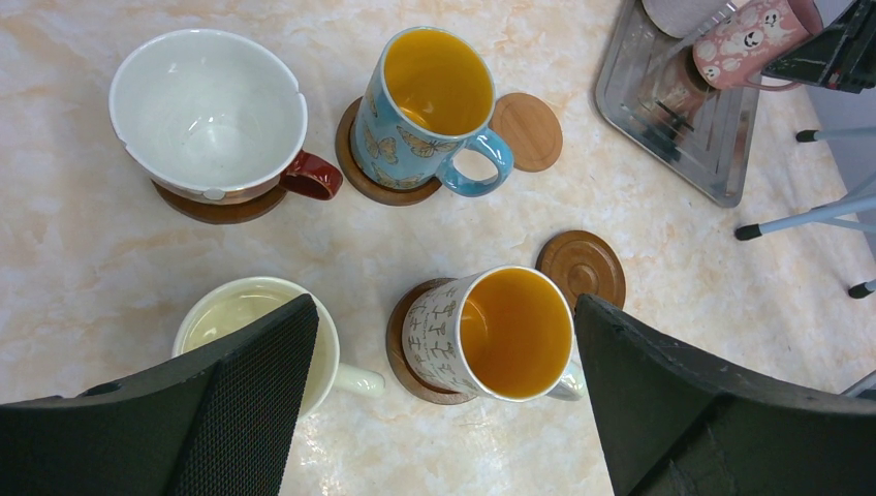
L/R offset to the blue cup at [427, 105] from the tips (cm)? Something like 1.6 cm left.
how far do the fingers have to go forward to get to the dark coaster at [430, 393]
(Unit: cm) That'd be 6.8 cm.
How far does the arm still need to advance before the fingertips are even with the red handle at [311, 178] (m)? Roughly 0.151 m.
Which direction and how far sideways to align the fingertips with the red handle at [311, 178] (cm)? From here, 9.2 cm left.
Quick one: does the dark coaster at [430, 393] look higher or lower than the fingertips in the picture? The dark coaster at [430, 393] is lower in the picture.
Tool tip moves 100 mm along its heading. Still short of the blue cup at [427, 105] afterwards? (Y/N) Y
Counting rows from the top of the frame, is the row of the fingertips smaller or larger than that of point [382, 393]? The row number is smaller for the fingertips.
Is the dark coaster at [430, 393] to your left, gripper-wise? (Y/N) Y
